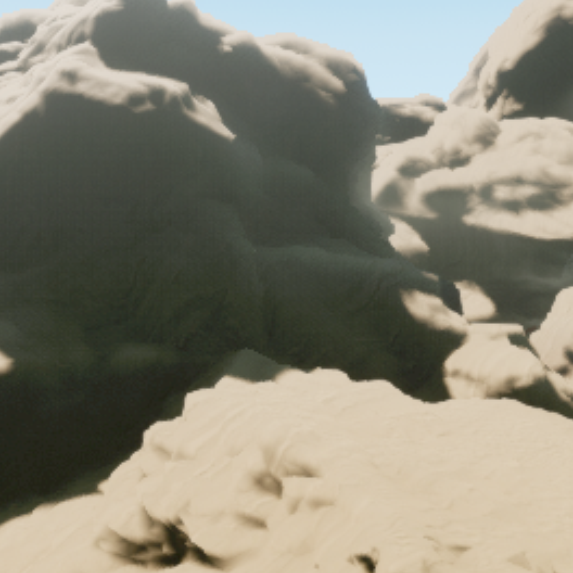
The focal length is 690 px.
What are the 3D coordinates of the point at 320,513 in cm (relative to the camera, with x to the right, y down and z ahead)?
(109, 683, 2451)

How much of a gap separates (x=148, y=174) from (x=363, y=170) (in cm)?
3066

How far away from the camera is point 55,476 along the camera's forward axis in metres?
35.1

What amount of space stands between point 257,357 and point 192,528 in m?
14.3

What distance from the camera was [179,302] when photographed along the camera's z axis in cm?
4178

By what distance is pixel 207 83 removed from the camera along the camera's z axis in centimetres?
5784

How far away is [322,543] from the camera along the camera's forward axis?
22961mm

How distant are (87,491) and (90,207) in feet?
60.7

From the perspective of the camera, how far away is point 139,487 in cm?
2784

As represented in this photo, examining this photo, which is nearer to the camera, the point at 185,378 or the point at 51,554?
the point at 51,554

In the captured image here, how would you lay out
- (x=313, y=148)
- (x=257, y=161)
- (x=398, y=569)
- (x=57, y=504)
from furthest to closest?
(x=313, y=148) → (x=257, y=161) → (x=57, y=504) → (x=398, y=569)

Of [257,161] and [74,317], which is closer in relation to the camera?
[74,317]

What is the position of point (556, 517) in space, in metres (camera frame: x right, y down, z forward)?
(9.34, 7.54, 26.34)

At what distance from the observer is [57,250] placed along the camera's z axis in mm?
43714

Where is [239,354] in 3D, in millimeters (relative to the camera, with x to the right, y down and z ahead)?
(-2458, 3161, 38687)

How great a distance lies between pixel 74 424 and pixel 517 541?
2167 centimetres

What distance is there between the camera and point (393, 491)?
24.9 m

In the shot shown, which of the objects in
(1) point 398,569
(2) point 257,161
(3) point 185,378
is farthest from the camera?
(2) point 257,161

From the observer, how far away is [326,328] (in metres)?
47.3

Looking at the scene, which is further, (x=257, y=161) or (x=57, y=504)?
(x=257, y=161)

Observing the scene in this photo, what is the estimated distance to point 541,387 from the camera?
42.9 metres

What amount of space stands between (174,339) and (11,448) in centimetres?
1017

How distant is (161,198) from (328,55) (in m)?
33.3
